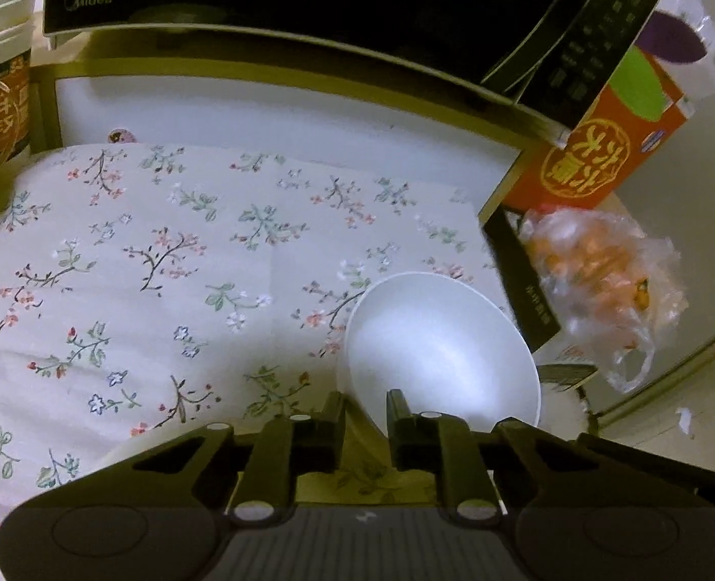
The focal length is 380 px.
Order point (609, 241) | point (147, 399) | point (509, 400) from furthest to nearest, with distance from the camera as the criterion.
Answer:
point (609, 241), point (509, 400), point (147, 399)

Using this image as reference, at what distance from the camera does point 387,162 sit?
0.35m

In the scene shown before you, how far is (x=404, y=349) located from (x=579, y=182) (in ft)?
1.71

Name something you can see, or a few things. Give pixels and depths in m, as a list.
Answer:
- floral tablecloth (164,271): 0.214 m
- red box (601,160): 0.490 m
- white bowl (439,352): 0.208 m
- black microwave (316,3): 0.191 m

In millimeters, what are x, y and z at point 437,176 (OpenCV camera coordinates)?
(83, -121, 379)

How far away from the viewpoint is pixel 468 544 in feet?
0.16

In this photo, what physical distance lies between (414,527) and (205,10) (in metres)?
0.28

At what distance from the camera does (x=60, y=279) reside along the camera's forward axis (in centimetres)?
18.3

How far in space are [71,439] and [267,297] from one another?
0.14m

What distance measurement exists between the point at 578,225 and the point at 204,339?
55.2 cm

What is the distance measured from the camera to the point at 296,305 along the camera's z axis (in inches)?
9.06

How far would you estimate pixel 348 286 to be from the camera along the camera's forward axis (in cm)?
25.5

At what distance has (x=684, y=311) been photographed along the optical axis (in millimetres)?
465

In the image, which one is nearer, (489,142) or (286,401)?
(286,401)

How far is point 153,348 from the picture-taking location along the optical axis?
0.18 m

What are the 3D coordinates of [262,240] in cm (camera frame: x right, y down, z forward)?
(-6.6, -3.4, 25.4)

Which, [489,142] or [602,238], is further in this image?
[602,238]

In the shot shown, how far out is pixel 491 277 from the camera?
304mm
